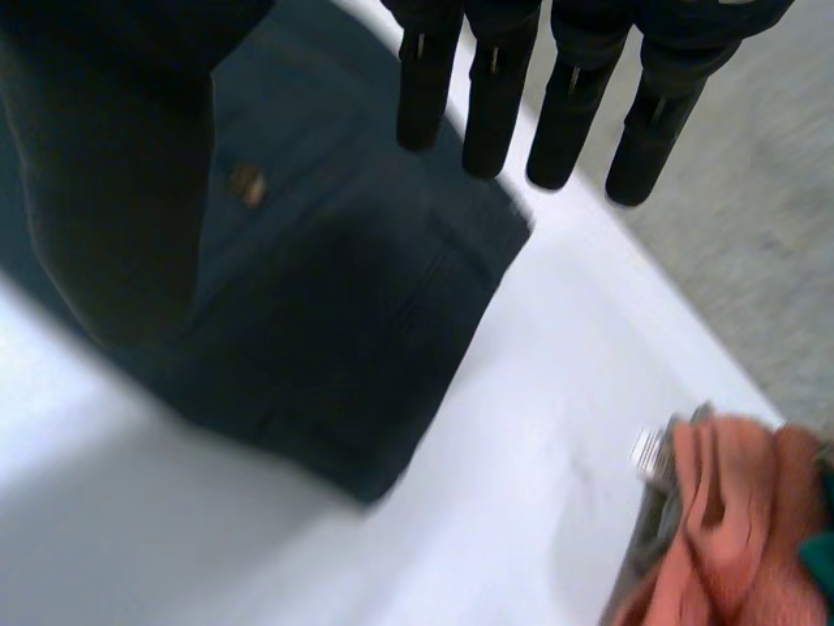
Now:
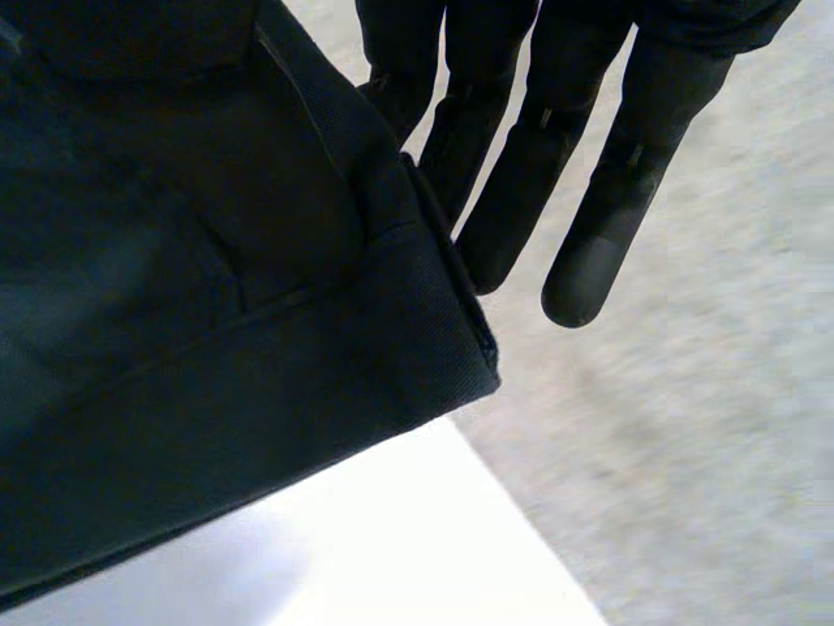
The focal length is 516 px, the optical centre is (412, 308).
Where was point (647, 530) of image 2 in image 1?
[810, 295]
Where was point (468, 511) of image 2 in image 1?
[632, 275]
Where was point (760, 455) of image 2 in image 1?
out of view
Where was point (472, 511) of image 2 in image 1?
[635, 276]
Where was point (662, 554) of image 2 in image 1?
[824, 317]
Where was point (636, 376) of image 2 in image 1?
[822, 140]
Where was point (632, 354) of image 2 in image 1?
[821, 116]
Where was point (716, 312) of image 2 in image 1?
out of view
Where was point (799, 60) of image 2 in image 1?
out of view
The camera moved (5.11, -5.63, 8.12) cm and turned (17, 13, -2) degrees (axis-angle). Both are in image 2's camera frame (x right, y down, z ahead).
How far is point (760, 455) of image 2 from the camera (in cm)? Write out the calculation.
Match in image 1: out of view, so can't triangulate
Estimated depth: about 47.8 cm
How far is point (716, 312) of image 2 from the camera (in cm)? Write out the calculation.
Match in image 1: out of view, so can't triangulate
Estimated depth: about 48.7 cm
